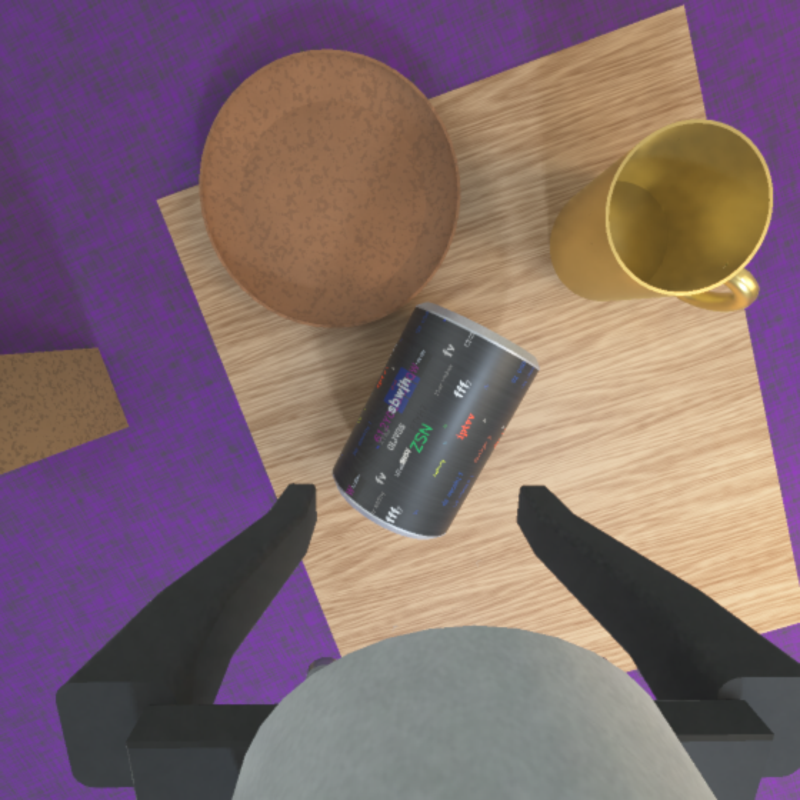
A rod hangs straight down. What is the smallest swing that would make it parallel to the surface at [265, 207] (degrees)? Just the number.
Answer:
90
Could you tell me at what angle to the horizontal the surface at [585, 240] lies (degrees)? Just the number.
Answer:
89
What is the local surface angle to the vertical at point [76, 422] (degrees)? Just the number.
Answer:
0
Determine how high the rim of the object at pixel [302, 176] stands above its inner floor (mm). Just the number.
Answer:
13
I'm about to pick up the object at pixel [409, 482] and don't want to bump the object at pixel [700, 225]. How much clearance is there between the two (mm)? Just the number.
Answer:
49
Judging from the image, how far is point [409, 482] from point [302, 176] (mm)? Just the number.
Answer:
186
